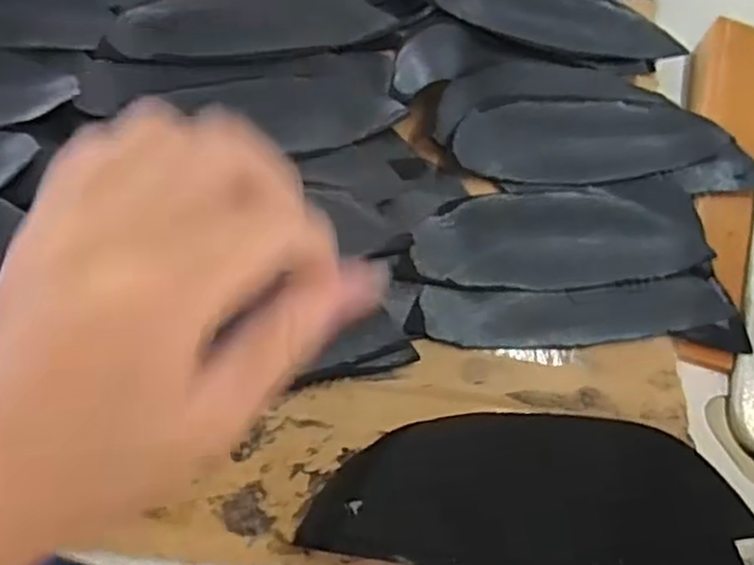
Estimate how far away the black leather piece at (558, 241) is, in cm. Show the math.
Opposite edges: (409, 250), (709, 250)
Actual size ~ 13.6 cm
Apparent size = 709 - 409 = 300 px
Focal length ~ 730 px
Distance = focal length * actual size / apparent size = 730 * 13.6 / 300 = 33.1 cm
